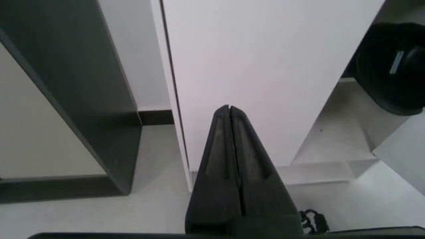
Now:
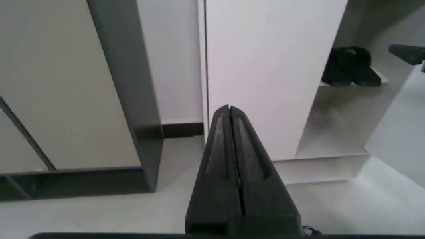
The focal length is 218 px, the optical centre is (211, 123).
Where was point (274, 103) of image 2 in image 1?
[269, 109]
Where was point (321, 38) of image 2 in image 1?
[345, 26]
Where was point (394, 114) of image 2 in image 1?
[422, 121]
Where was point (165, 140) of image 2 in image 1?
[143, 127]
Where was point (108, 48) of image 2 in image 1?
[16, 39]
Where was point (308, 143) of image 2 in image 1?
[309, 143]
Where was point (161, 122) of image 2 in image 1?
[137, 109]
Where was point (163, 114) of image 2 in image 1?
[139, 100]
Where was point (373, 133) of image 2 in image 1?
[389, 137]
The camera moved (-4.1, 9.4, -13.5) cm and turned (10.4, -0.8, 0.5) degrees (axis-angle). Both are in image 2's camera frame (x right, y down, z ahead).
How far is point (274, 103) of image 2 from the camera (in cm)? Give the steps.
Same point in image 1: (269, 109)
Lens distortion: small
Without the rotation = (269, 109) rotated by (-10.4, 0.8, -0.5) degrees = (273, 148)
Parallax in y = 148 - 103 = 45 px
Pixels from centre = 148 - 123 = 25 px
Depth = (focal length * move down - pixels from centre * move ahead) / parallax = (218 * 9.4 - 25 * (-13.5)) / 45 = (2049.2 - (-337.5)) / 45 = 2386.7 / 45 = 53.0 cm
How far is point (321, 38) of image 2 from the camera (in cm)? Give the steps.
Same point in image 1: (345, 26)
Lens distortion: small
Without the rotation = (345, 26) rotated by (-10.4, 0.8, -0.5) degrees = (340, 69)
Parallax in y = 69 - 38 = 31 px
Pixels from centre = 69 - 123 = -54 px
Depth = (focal length * move down - pixels from centre * move ahead) / parallax = (218 * 9.4 - (-54) * (-13.5)) / 31 = (2049.2 - 729) / 31 = 1320.2 / 31 = 42.6 cm
